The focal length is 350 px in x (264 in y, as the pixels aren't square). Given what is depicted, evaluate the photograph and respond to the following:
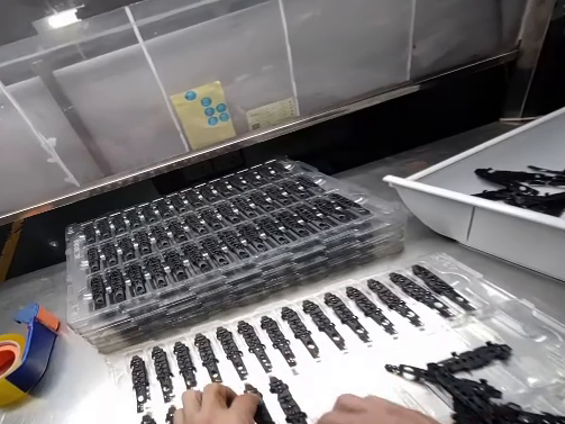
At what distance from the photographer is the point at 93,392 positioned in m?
0.39

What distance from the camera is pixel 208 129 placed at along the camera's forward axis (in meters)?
0.62

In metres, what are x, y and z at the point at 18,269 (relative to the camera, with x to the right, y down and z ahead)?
(-1.505, 0.440, 1.706)

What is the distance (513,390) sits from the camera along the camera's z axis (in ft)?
1.30

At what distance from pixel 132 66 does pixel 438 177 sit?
51.5cm

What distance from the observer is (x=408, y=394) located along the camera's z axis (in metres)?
0.39

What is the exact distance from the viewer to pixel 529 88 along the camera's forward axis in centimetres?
85.4

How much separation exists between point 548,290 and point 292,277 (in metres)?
0.27

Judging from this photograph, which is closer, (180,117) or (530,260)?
(530,260)

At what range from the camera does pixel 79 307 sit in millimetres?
415

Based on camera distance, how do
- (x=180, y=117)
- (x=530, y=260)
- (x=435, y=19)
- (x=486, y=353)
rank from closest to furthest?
(x=486, y=353) → (x=530, y=260) → (x=180, y=117) → (x=435, y=19)

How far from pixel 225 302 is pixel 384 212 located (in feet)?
0.90

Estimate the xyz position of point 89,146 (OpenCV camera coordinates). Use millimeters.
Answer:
(-320, -149, 534)

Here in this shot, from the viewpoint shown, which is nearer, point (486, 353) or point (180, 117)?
point (486, 353)

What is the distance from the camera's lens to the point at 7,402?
380 millimetres

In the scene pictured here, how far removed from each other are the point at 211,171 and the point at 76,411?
807 mm

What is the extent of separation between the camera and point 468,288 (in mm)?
507

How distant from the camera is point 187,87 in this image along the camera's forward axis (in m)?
0.55

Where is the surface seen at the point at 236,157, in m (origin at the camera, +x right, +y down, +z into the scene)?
(-0.139, -0.211, 1.044)

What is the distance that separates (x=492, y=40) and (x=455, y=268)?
0.59m

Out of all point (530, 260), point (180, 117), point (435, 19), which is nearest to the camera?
point (530, 260)

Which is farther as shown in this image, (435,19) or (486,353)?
(435,19)

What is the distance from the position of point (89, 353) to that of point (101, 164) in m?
0.41
